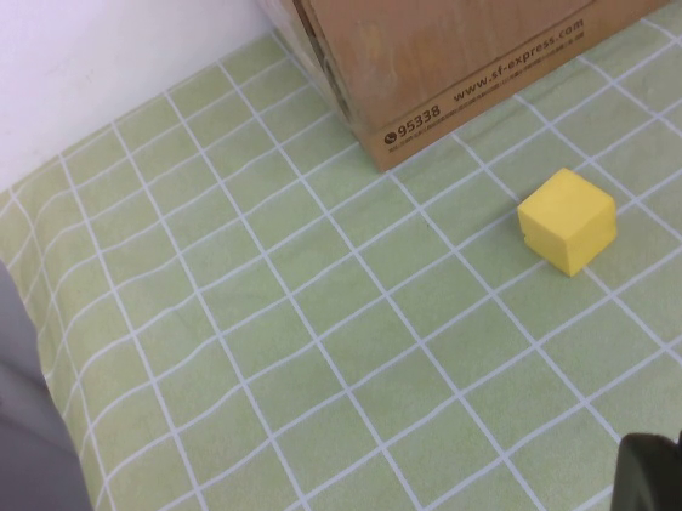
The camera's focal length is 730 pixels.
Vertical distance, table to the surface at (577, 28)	2.5 cm.
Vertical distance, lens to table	34.9 cm.
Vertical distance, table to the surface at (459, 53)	6.1 cm.
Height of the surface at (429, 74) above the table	5.9 cm.
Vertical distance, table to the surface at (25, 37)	8.4 cm.
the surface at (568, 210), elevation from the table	3.6 cm.
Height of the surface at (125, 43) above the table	4.3 cm.
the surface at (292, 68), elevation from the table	0.0 cm.
